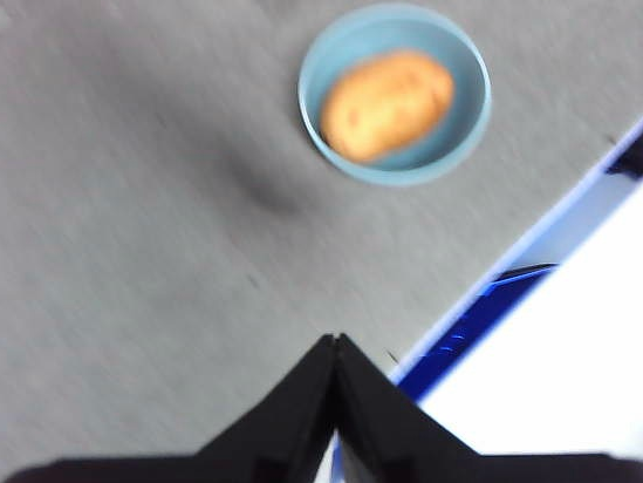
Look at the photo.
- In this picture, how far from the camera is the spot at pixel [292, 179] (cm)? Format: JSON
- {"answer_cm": 39.5}
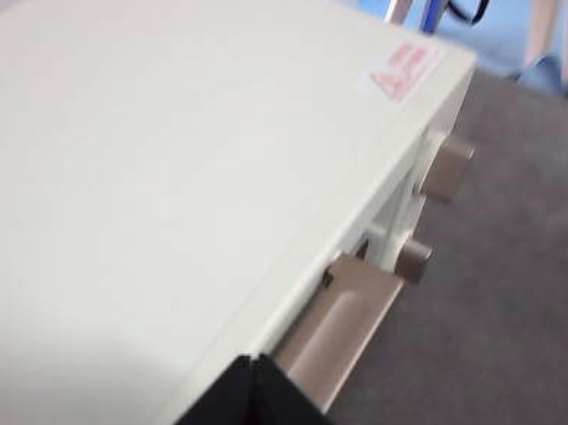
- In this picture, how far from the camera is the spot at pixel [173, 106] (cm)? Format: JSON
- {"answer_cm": 29.8}
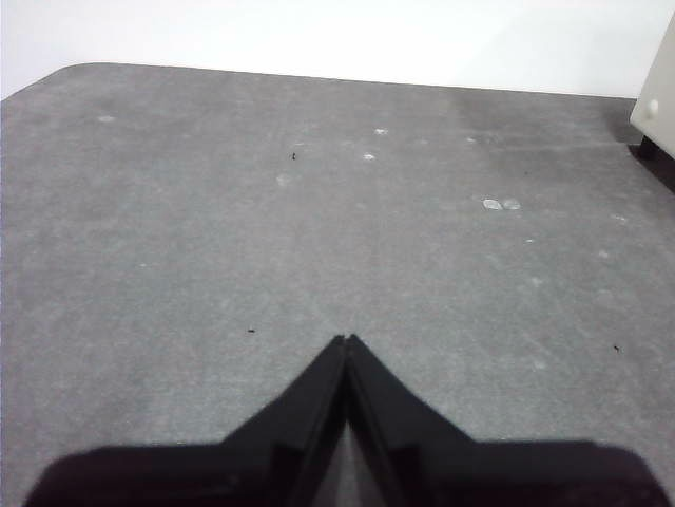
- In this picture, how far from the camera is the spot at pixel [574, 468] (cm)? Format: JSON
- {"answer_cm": 5.3}
